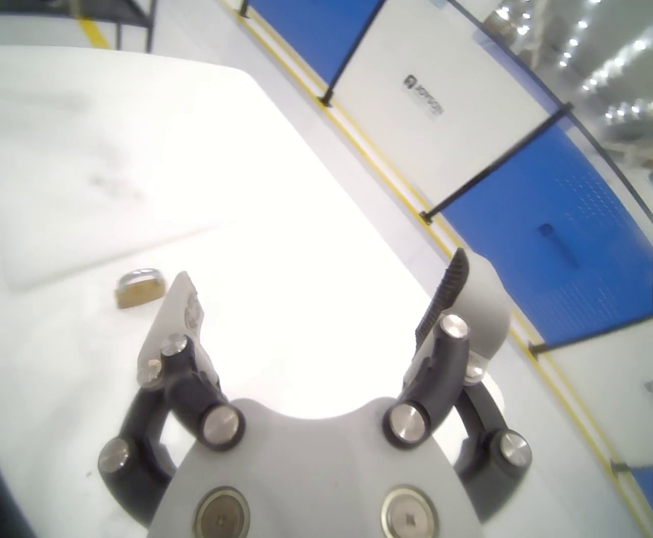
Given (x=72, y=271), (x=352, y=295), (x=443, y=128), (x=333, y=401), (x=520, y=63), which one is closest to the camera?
(x=72, y=271)

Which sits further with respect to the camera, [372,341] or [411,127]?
[411,127]

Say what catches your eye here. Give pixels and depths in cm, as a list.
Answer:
- brass lock (140, 288): 23.6 cm

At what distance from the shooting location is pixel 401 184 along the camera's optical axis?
7.290ft

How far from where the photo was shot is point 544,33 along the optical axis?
1.41 metres

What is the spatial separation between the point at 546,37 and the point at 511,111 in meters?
0.50

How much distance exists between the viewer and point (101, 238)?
0.27 m

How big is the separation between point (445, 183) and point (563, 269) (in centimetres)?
108.4

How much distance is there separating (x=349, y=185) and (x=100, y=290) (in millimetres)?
1721

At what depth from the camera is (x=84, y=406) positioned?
19.4 cm

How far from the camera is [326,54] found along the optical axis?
2.23 m

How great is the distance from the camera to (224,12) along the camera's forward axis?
234.9 centimetres

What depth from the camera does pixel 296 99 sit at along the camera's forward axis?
2111 millimetres

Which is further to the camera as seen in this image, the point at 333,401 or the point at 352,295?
the point at 352,295

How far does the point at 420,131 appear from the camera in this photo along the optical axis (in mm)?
1995

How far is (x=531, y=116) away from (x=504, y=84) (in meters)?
0.28

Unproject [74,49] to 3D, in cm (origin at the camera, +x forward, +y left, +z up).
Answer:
(36.7, 43.0, 36.2)

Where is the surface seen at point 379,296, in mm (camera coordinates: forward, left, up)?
(449, -102, -70)
